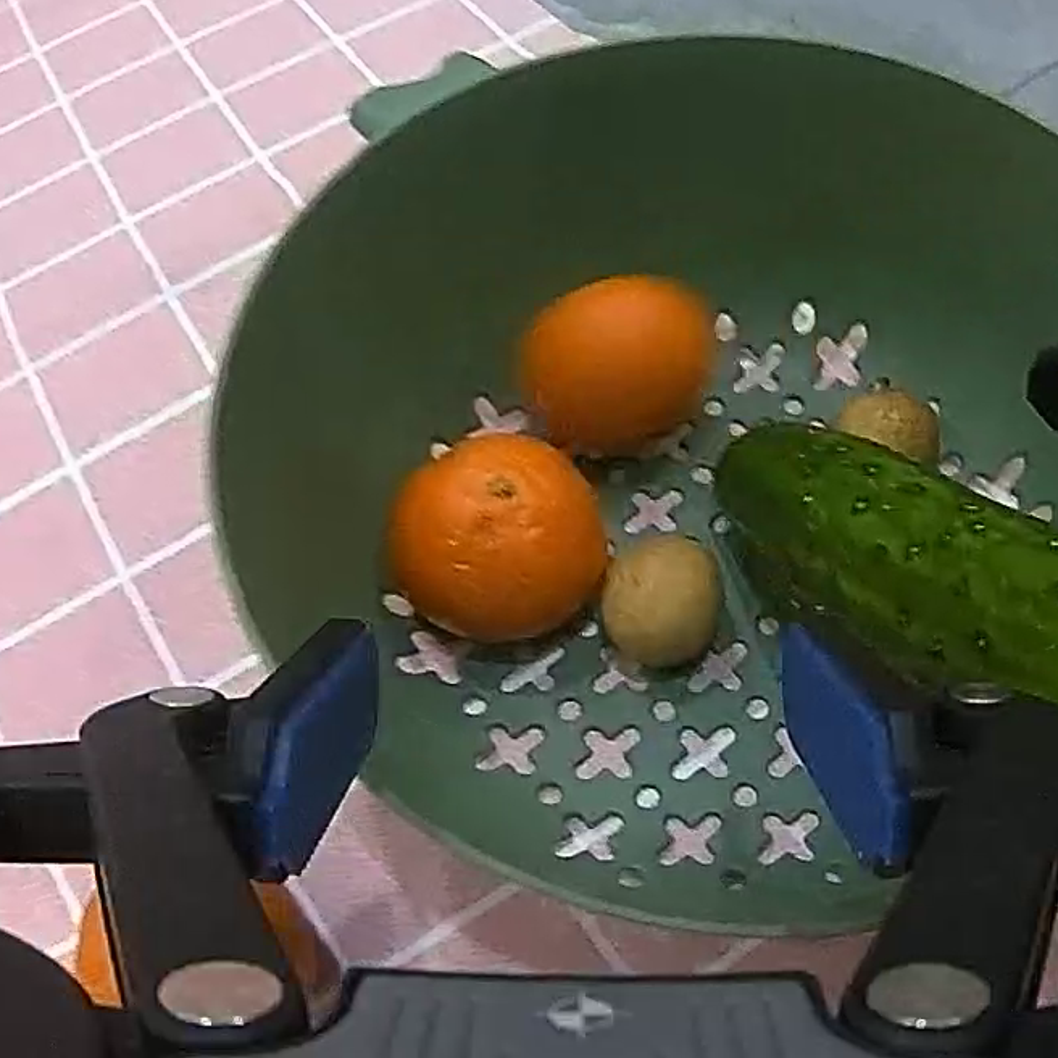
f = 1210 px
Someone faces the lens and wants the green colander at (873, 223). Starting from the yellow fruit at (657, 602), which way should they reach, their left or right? Left
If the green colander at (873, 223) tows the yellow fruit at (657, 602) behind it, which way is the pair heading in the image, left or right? Right
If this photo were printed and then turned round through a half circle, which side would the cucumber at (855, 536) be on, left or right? Left
